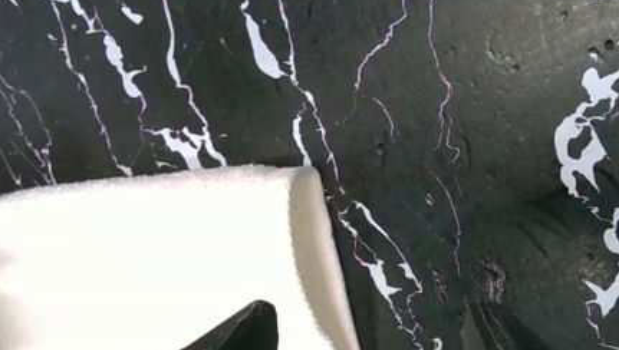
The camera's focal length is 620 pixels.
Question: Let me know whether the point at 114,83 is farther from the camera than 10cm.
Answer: Yep.

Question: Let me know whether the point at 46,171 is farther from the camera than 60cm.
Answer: Nope.

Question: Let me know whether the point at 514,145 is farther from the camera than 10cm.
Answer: Yep.

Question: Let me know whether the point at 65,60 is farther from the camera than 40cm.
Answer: Nope.

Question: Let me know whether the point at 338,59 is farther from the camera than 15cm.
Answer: Yep.

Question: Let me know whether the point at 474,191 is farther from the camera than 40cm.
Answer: Nope.

